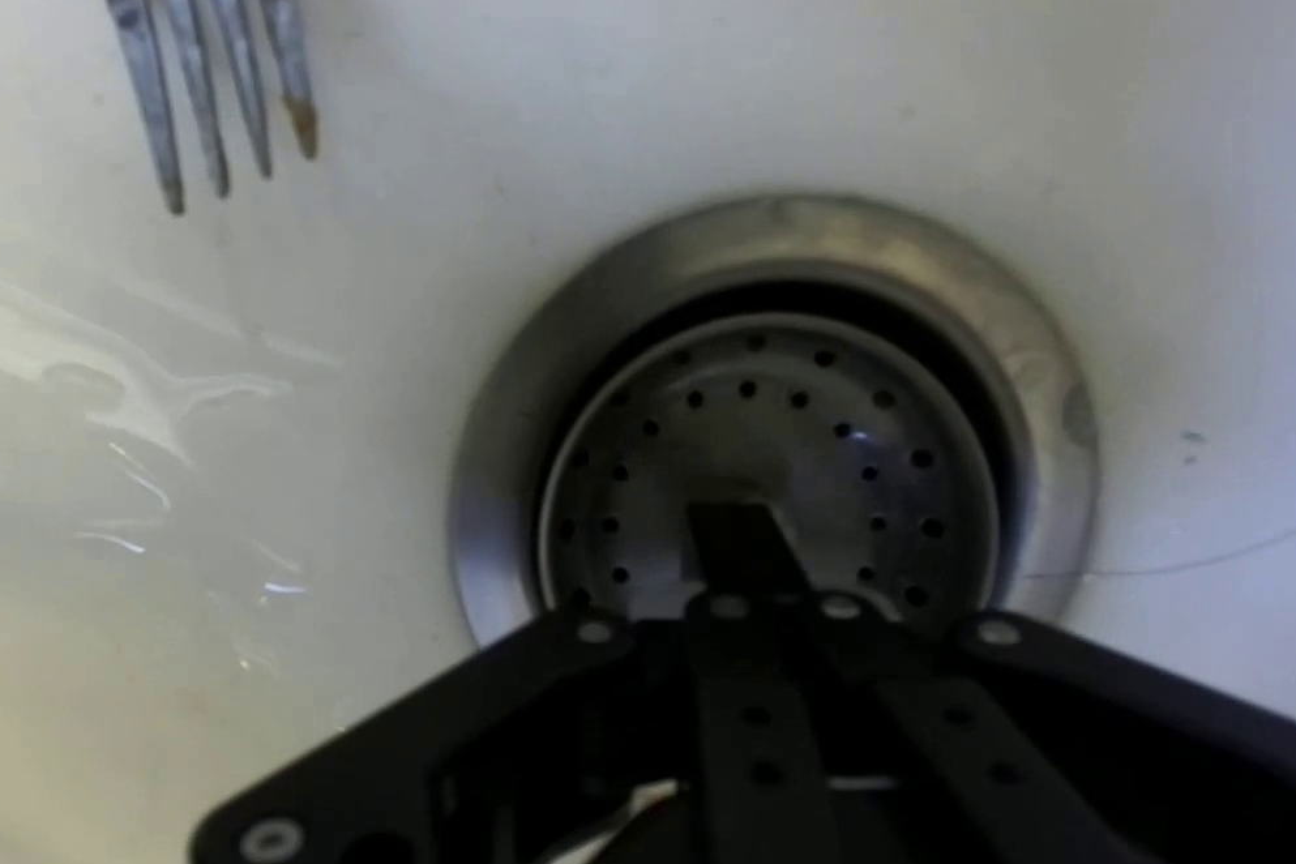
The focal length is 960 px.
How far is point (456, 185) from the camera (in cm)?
14.7
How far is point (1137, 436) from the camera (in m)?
0.160
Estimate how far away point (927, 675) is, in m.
0.107
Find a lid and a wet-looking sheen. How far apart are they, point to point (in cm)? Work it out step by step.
Lid: at (804, 466), depth ≈ 16.5 cm
Wet-looking sheen: at (80, 375), depth ≈ 15.4 cm
Gap across the image ≈ 12.0 cm
Depth gap = 16.5 - 15.4 = 1.1 cm
Total distance = √(gap across the image² + depth gap²) = √(12.0² + 1.1²) = 12.1 cm
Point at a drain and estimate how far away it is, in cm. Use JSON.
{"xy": [791, 231], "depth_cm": 15.0}
